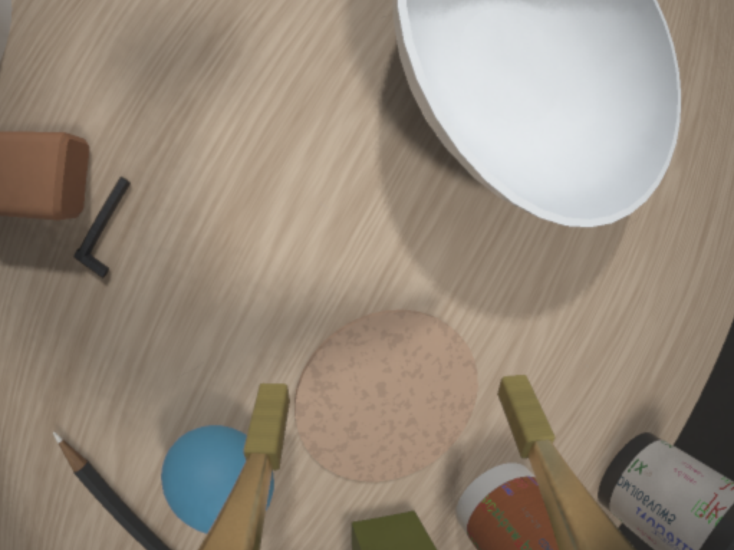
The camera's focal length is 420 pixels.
the hex key located at column 98, row 229 depth estimate (cm) ... 14.0
real distance the bowl located at column 540, row 63 to the hex key located at column 98, row 229 (cm) ... 21.3
deeper object, the spot at column 20, row 99 vs the bottle located at column 516, row 537 ... bottle located at column 516, row 537
more remote of the bowl located at column 540, row 63 and the ball located at column 203, row 473 ... bowl
the plug located at column 25, row 174 distance to camera (cm) ... 11.0
the spot at column 690, row 292 camera range (cm) ... 24.5
the pencil located at column 121, row 510 depth (from camera) (cm) ... 15.7
